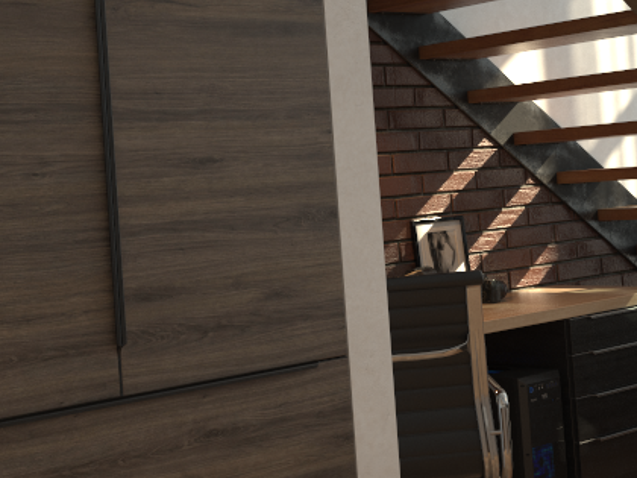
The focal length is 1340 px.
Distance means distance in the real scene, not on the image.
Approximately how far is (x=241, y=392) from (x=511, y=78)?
115 inches

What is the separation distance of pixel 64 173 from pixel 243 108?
0.46m

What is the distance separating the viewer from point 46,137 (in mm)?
2602

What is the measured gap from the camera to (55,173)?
8.58 ft

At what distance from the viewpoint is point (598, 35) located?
15.3 ft

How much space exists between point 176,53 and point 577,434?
2.56 m

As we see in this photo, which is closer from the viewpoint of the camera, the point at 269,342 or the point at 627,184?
the point at 269,342

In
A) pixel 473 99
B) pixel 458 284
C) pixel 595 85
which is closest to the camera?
pixel 458 284

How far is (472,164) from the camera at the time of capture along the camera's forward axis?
5.33 meters

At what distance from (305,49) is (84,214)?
2.23ft

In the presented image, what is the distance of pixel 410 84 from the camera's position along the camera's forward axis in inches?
201

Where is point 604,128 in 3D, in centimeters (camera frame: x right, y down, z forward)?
(109, -42, 511)

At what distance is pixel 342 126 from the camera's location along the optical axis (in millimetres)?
3087

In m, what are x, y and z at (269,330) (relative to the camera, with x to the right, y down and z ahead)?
(-0.11, 0.20, 2.94)

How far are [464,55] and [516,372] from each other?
47.9 inches

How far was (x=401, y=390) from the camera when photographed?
3.59m

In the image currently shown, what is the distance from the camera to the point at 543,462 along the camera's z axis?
4.70 metres

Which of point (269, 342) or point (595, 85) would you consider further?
point (595, 85)

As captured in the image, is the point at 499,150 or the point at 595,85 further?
the point at 499,150

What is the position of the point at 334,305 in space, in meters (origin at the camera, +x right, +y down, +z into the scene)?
(0.04, 0.15, 3.06)

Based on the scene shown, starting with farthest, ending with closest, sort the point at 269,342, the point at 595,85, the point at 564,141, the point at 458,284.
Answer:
the point at 564,141 → the point at 595,85 → the point at 458,284 → the point at 269,342

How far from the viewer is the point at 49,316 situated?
2.61m

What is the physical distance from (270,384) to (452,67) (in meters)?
2.58
